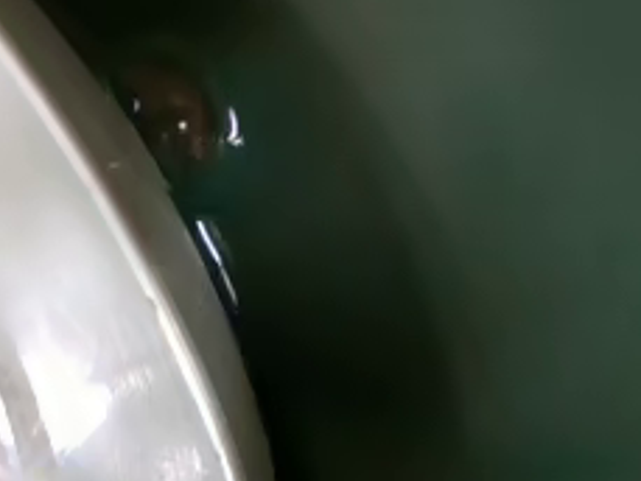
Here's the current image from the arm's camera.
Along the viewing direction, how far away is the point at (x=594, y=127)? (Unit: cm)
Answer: ~7.8 centimetres
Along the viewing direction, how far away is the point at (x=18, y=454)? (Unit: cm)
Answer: ~11.1 centimetres
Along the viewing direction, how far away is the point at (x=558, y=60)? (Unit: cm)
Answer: ~7.7 centimetres
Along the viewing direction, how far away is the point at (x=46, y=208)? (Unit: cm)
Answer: ~9.7 centimetres
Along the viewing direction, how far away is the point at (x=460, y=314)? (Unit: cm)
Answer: ~8.8 centimetres
